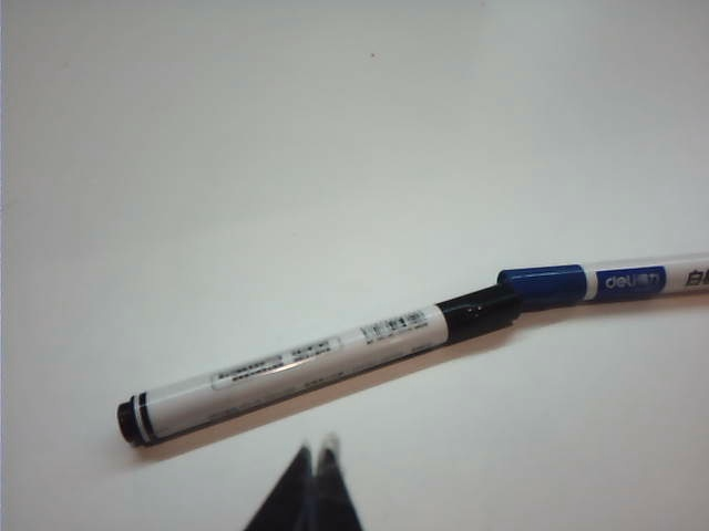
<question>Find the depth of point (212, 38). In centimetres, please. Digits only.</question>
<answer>34.6</answer>
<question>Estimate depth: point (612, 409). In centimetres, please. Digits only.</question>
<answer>17.5</answer>
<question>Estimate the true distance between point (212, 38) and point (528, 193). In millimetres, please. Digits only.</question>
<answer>242</answer>
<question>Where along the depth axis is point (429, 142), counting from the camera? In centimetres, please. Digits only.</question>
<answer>27.4</answer>
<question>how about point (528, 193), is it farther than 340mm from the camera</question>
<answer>nope</answer>
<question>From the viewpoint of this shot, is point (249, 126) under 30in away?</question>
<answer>yep</answer>
